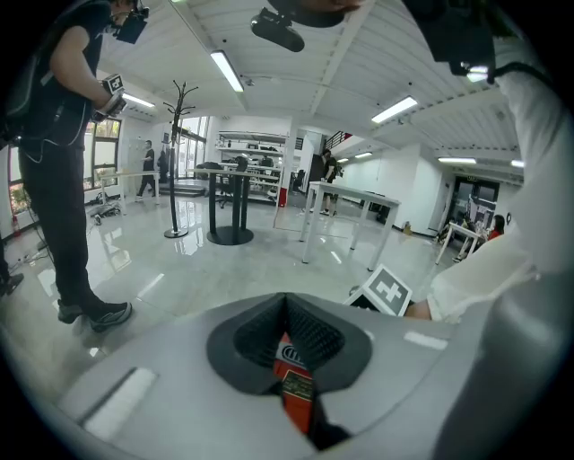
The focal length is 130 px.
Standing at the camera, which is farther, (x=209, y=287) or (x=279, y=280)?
(x=279, y=280)

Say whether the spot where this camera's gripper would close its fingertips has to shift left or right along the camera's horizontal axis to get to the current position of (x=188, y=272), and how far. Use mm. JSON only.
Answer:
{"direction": "left", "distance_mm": 737}

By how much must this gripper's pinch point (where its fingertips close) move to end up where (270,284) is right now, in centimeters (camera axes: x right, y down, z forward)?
(-11.7, 34.4, 82.2)

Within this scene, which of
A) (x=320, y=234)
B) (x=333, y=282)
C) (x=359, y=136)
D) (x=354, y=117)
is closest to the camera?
(x=333, y=282)

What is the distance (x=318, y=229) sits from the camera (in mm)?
2281

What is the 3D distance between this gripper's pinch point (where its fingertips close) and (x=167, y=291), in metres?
1.01

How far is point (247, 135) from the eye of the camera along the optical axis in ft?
9.94

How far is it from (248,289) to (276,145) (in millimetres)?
3987

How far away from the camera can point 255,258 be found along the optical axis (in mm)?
1216

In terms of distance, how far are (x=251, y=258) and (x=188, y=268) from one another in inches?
21.06

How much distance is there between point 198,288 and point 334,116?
4633mm

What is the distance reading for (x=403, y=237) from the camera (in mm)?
2802

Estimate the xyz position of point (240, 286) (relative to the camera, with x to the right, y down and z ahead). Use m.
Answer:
(-0.307, 0.392, 0.867)

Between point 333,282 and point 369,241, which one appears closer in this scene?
point 333,282

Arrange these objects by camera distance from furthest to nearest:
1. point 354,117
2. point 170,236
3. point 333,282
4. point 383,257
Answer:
1. point 354,117
2. point 383,257
3. point 170,236
4. point 333,282

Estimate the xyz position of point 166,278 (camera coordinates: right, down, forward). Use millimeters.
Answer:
(-848, 355, 749)

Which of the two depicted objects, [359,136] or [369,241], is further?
[359,136]

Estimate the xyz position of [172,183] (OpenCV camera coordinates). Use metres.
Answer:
(-1.198, -0.483, 1.155)

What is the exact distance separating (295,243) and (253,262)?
2.137ft

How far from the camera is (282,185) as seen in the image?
3715 mm

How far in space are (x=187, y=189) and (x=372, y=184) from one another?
21.678 feet

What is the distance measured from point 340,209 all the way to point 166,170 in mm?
6479

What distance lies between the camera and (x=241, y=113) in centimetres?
312.6

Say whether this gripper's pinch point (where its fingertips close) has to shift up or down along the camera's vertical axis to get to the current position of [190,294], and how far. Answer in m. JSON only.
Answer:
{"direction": "down", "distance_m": 0.358}

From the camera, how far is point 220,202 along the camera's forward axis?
3099mm

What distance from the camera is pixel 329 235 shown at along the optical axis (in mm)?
2081

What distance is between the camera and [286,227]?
211.6 cm
